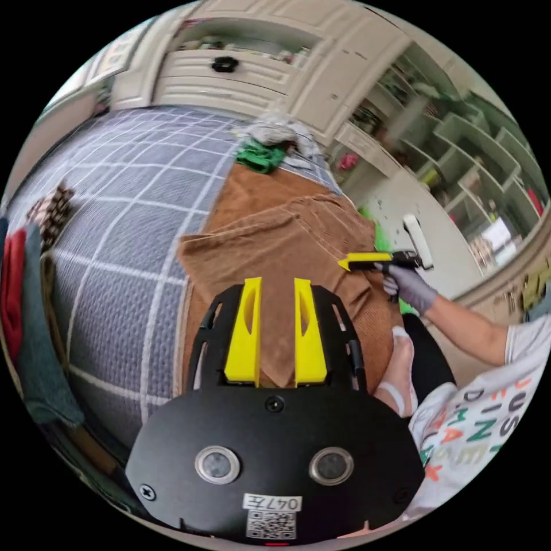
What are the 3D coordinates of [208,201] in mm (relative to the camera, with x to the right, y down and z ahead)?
(-245, -281, 502)

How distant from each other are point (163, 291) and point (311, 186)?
0.945 meters

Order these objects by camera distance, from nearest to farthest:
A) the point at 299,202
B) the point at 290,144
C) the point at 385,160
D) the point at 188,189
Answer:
the point at 188,189 → the point at 299,202 → the point at 290,144 → the point at 385,160

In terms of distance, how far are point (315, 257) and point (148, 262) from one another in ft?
1.622

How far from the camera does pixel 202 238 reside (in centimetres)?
39.1

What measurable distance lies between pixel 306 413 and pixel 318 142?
2167 mm

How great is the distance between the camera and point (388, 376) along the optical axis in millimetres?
411

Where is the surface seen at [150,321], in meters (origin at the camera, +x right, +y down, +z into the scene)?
(-0.265, 0.084, 0.267)

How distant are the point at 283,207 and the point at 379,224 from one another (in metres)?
2.128

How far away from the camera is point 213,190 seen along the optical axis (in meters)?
0.537

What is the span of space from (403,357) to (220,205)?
838mm

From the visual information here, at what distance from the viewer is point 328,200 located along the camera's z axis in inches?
31.92

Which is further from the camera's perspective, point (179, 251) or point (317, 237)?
point (317, 237)

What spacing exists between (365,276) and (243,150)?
2.860 feet

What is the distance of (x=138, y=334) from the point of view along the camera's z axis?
242 millimetres

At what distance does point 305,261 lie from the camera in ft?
1.671

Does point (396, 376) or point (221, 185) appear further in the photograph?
point (221, 185)

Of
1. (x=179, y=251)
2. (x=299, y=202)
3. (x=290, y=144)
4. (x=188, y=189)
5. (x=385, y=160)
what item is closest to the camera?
(x=179, y=251)

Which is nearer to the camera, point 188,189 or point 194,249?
point 194,249

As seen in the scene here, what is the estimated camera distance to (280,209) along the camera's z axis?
61.2cm

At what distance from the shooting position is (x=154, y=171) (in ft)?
1.529

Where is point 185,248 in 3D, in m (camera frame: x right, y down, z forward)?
(-0.232, -0.081, 0.362)

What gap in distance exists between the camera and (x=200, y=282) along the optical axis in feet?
1.143
